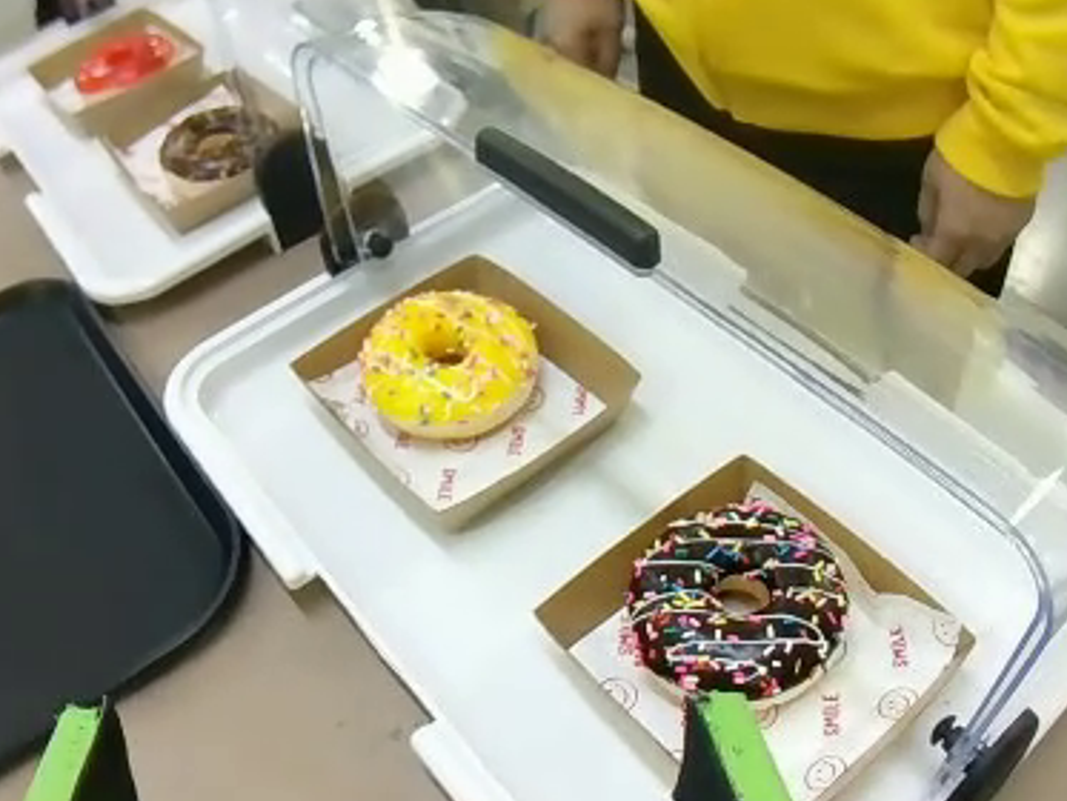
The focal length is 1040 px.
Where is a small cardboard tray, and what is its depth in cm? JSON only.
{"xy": [453, 482], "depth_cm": 51.5}
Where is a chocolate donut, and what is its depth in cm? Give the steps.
Location: (739, 602)
Endpoints: (631, 583), (847, 613)
Size in the image = sqrt((847 - 631)**2 + (613 - 583)**2) = 218 px
Real size ~ 9.2 cm
Depth = focal length * real size / size in the image = 1040 * 9.2 / 218 = 43.9 cm
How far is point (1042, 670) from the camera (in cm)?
38.3
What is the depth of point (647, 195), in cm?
37.6
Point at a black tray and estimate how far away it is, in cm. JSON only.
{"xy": [1, 544], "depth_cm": 53.9}
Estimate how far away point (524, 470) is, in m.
0.492
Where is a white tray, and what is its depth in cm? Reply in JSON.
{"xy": [556, 776], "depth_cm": 40.8}
